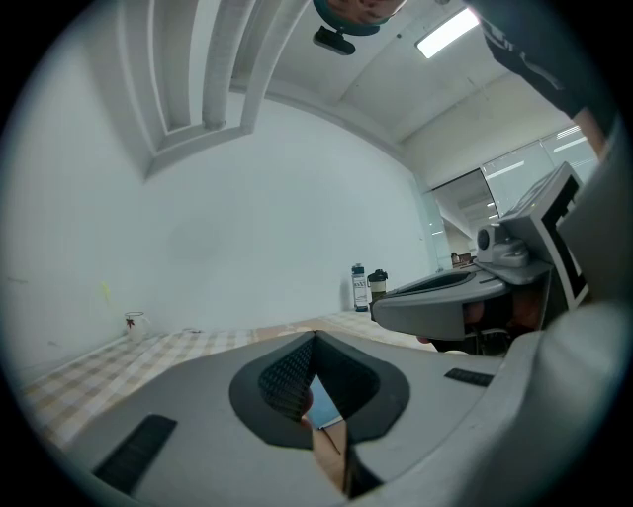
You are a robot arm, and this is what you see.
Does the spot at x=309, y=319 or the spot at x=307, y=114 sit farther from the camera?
The spot at x=307, y=114.

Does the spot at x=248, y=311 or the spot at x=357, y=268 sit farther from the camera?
The spot at x=357, y=268.

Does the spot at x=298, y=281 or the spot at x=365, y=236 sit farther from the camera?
The spot at x=365, y=236.

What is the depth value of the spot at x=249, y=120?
Roughly 26 inches.

